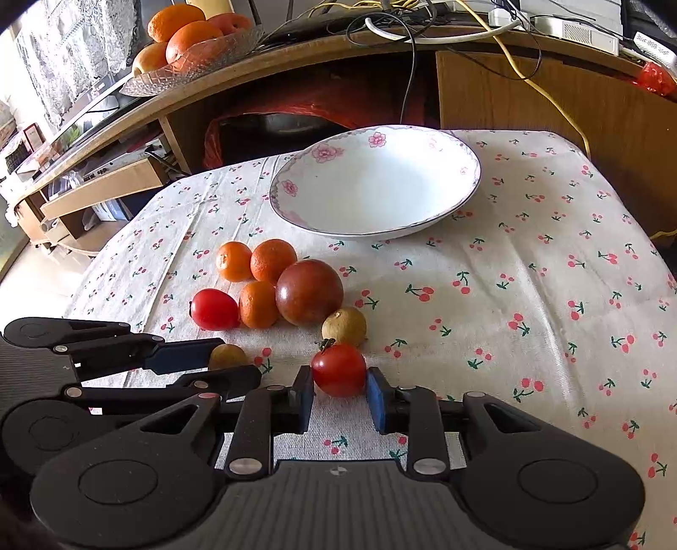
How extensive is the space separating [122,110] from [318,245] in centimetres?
66.9

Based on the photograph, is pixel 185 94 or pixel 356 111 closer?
pixel 185 94

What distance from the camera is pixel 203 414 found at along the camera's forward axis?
7.5 cm

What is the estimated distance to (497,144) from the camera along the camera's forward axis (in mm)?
284

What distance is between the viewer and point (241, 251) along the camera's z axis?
0.747 ft

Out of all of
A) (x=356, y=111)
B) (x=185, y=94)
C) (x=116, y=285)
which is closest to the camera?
(x=116, y=285)

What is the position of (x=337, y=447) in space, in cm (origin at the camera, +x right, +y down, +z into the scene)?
(-0.1, 7.8, 15.1)

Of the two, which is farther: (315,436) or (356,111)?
(356,111)

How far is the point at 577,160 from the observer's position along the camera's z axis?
0.241m

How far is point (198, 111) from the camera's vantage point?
0.426 m

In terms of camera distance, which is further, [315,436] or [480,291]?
[480,291]

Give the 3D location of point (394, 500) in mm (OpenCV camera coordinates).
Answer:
(10, 36, 47)

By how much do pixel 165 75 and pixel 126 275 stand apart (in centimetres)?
27.4

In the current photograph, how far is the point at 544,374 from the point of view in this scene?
0.144 meters

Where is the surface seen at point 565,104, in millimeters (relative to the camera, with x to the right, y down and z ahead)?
(266, -230, 244)

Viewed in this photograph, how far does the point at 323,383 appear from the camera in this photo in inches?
5.54

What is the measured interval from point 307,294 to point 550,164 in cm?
28.3

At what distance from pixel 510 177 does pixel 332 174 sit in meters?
0.178

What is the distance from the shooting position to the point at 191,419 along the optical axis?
2.80 inches

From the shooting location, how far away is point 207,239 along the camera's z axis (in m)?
0.292

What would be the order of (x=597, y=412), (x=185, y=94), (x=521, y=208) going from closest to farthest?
(x=597, y=412) → (x=521, y=208) → (x=185, y=94)

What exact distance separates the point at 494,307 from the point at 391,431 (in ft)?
0.396

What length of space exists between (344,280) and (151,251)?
230 mm
